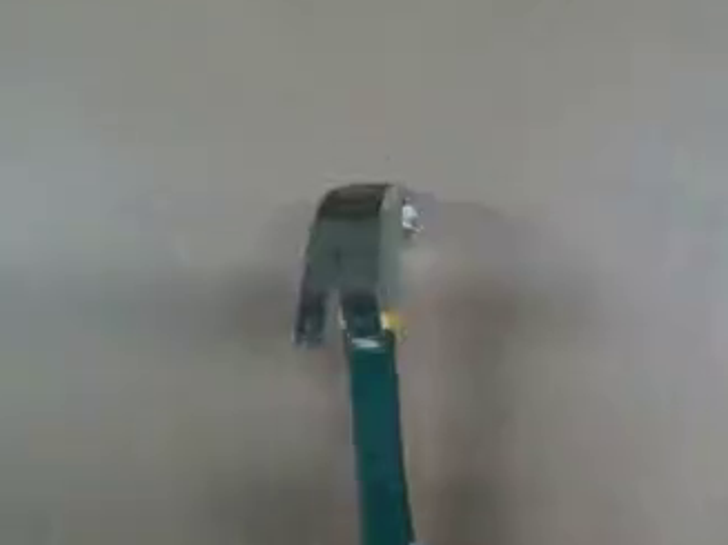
Question: what is distance of the hammer at (x=386, y=530) to the camera
(Unit: inches)
Answer: 11.7 in

Question: I need to know: is point (x=628, y=474) over 30 in from the camera?
Answer: no

Question: Please verify whether the lens is less than 27 in from point (x=562, y=98).
Answer: yes

Question: Please tell me the depth of point (x=105, y=219) as seen from the camera. (Unit: inches)
Answer: 13.9 in

Question: Range to point (x=415, y=114) (inches)?
Answer: 13.0 in

Question: Please report the distance between the lens and point (x=539, y=67). (Unit: inches)
Answer: 12.7 in

Question: Estimate how far from the lens point (x=519, y=1) is. (Unit: inches)
Answer: 12.7 in

Question: Is distance camera to point (x=141, y=194) smaller than 30 in?
Answer: yes

